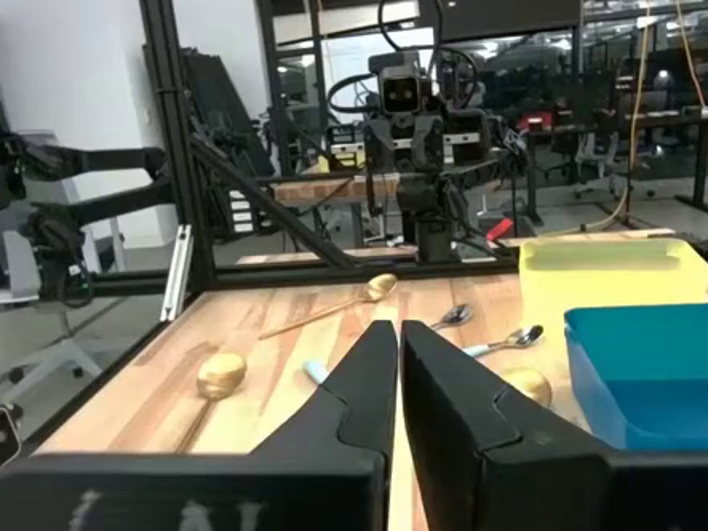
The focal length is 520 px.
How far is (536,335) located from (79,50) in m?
3.622

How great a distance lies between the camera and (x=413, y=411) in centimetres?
9.1

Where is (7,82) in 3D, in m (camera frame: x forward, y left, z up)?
(3.268, 2.206, 1.164)

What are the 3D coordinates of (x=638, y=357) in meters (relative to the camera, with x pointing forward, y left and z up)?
(0.449, -0.247, -0.080)

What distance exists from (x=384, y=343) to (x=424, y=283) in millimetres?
626

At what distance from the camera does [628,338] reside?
0.448 meters

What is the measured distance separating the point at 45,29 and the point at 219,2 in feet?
3.874

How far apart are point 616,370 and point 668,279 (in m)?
0.134

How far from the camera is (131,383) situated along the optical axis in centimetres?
52.9

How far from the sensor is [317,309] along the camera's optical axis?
0.662 meters

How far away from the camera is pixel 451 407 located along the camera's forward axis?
71 mm

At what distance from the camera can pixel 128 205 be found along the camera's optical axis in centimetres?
74.1

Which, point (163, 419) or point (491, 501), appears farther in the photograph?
point (163, 419)

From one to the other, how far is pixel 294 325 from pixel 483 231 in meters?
0.320

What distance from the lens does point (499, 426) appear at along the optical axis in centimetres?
6.5

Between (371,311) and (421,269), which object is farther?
(421,269)

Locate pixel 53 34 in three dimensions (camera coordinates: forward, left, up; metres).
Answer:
(3.212, 1.882, 1.447)

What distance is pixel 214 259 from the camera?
31.88 inches

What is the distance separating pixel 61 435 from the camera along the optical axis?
17.83 inches

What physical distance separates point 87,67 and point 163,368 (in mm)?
3393

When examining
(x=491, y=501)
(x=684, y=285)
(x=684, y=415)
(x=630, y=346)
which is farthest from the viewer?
(x=684, y=285)

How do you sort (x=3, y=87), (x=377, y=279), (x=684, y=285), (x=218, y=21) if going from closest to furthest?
(x=684, y=285) < (x=377, y=279) < (x=218, y=21) < (x=3, y=87)

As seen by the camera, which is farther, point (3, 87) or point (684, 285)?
point (3, 87)
